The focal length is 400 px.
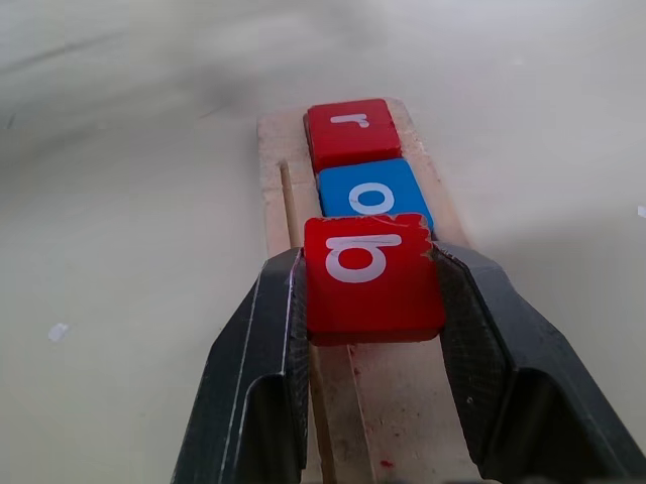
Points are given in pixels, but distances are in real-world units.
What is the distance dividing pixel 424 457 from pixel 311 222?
0.062 m

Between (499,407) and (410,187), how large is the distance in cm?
8.2

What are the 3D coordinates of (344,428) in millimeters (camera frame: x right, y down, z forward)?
(6, 44, 93)

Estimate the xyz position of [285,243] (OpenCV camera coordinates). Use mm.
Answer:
(-10, 1, 125)

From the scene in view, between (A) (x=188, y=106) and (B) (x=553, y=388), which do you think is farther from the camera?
(A) (x=188, y=106)

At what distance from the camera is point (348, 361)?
4.10 inches

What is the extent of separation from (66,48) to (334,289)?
0.700 ft

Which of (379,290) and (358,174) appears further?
(358,174)

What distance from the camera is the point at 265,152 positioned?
151 millimetres

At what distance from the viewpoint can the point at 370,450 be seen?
9.0 centimetres

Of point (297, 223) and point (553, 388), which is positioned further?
point (297, 223)

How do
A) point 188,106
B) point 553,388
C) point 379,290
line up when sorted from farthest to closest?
point 188,106, point 379,290, point 553,388

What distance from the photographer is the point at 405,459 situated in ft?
0.293

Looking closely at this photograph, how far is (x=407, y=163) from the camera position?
137 millimetres

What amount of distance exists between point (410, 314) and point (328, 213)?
0.164 ft

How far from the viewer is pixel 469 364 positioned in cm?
7.0

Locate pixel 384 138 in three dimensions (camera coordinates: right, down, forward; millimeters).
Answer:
(24, -37, 143)

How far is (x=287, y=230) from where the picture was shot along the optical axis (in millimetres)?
128

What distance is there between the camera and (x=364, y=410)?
0.096m

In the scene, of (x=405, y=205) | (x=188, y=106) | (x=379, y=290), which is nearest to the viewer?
(x=379, y=290)

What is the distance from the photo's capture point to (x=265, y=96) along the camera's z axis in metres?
0.179

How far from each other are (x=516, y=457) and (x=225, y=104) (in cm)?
16.5
